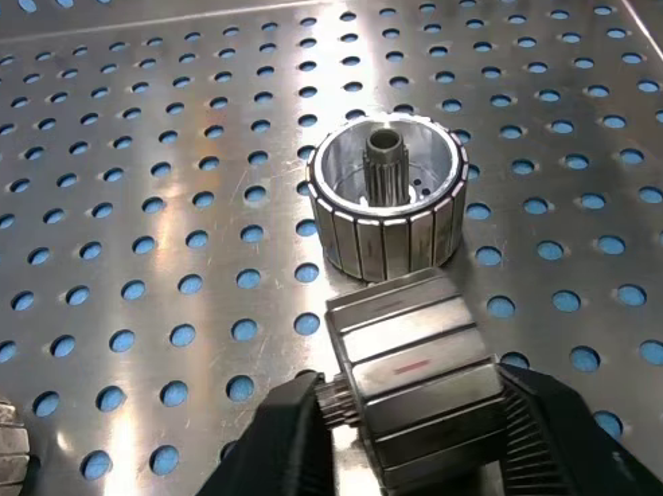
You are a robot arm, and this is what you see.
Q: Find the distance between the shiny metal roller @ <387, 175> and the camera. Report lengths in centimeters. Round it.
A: Roughly 11 cm.
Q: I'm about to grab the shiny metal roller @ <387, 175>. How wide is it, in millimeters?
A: Around 33 mm across.
